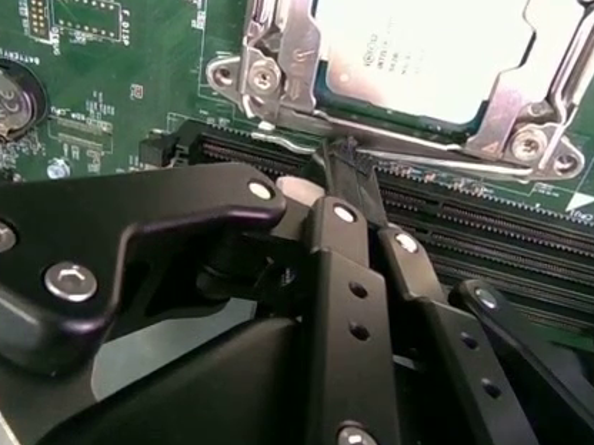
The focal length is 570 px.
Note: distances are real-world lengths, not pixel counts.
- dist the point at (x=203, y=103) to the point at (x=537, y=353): 4.2 inches
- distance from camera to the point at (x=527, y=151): 5.6 inches
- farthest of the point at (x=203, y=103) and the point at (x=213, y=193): the point at (x=203, y=103)
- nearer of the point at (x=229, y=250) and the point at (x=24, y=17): the point at (x=229, y=250)
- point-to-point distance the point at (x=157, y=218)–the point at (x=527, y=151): 3.8 inches
